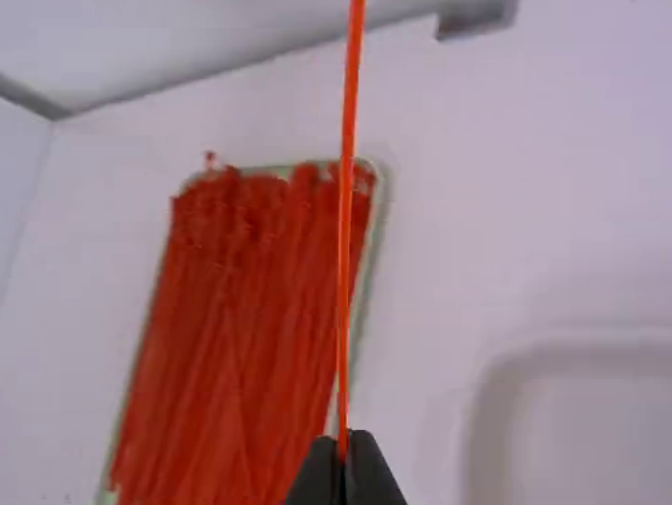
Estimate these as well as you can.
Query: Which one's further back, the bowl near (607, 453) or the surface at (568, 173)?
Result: The surface at (568, 173) is the more distant one.
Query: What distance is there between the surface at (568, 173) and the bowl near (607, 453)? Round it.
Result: Approximately 0.17 m.
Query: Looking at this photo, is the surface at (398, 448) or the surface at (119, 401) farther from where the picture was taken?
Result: The surface at (119, 401), I'd say.
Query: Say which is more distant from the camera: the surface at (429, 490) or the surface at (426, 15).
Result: I'd go with the surface at (426, 15).
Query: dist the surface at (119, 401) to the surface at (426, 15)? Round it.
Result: My estimate is 0.48 m.
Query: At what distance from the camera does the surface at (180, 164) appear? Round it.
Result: Looks like 0.60 m.
